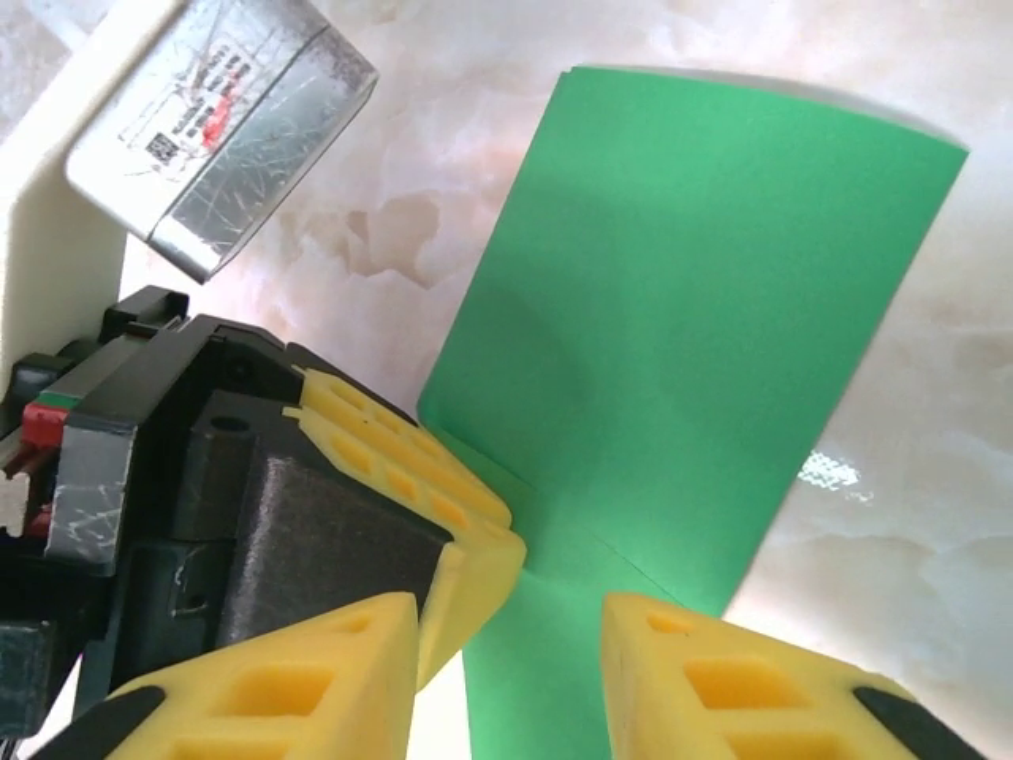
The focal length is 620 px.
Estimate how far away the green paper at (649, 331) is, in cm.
14.7
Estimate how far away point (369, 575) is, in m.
0.11
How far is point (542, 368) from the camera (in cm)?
15.7
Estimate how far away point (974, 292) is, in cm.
11.1
